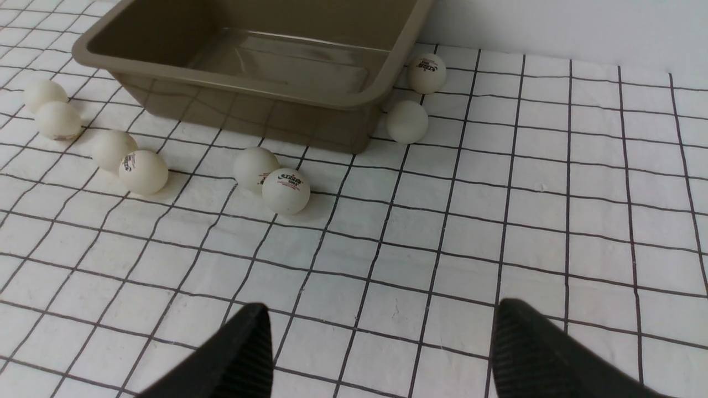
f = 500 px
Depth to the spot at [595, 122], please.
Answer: 0.482 meters
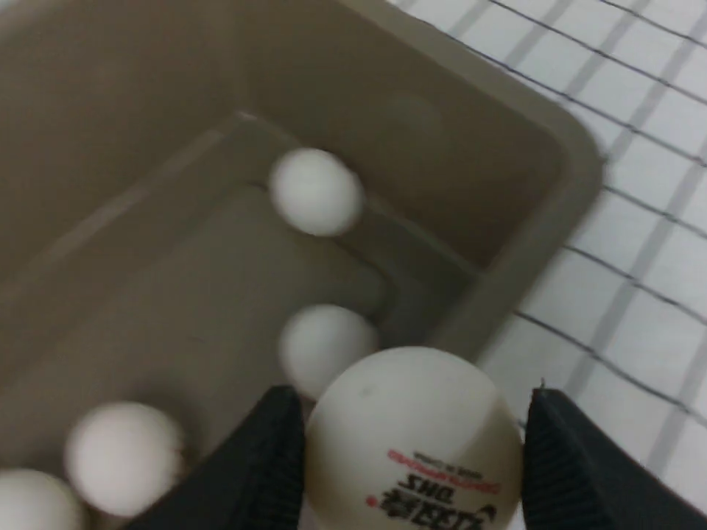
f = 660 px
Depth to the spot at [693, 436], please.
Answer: 0.288 meters
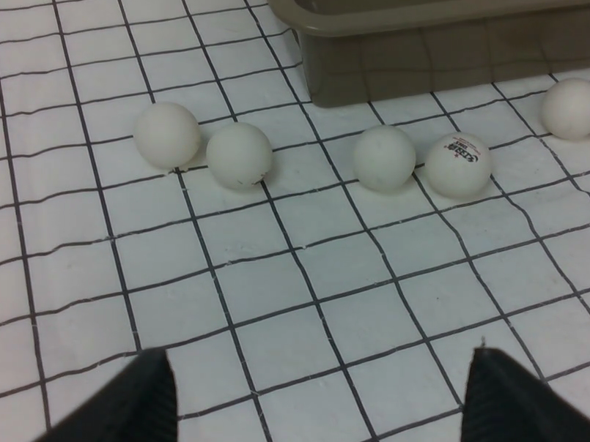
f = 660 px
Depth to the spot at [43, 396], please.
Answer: 0.325 meters
